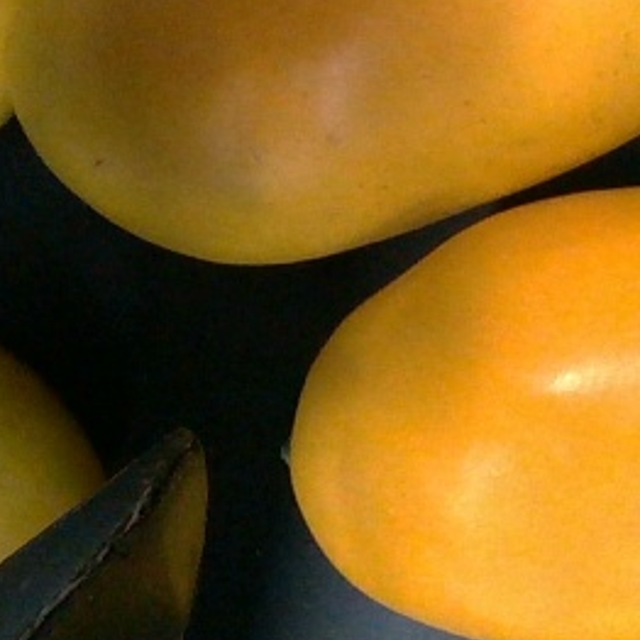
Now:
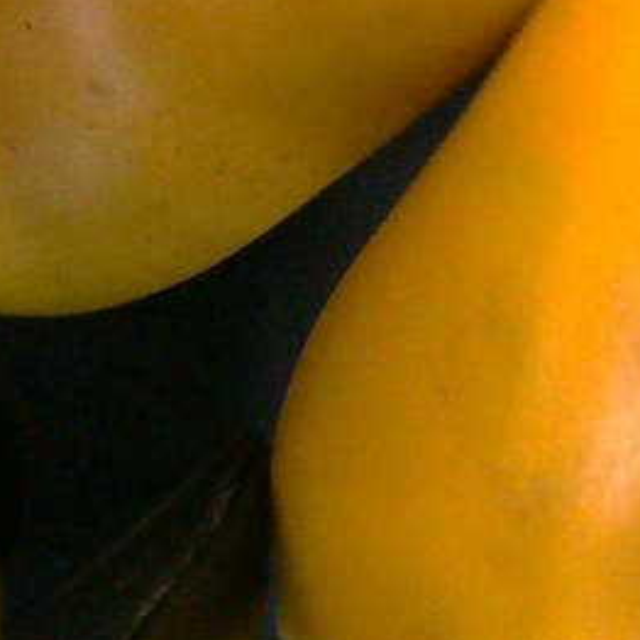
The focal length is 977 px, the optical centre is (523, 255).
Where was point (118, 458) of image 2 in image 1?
[217, 396]
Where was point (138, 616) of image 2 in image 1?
on the gripper
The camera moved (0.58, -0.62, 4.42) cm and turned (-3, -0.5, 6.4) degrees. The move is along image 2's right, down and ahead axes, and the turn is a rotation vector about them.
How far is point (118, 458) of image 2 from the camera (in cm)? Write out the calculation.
Same point in image 1: (217, 396)
Lens distortion: small
Corrected for the turn = (217, 396) rotated by (3, 0.5, -6.4) degrees = (243, 376)
Parallax in x = 243 − 118 = 125 px
Pixels from centre = 243 − 523 = -280 px
Depth = (focal length × move right − pixels from centre × move ahead) ÷ parallax = (977 × 0.58 − (-280) × 4.42) ÷ 125 = (566.66 − (-1237.6)) ÷ 125 = 1804.26 ÷ 125 = 14.4 cm
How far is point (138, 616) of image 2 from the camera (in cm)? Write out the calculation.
Same point in image 1: it moves with the camera, so can't triangulate
Depth ≈ 7.0 cm
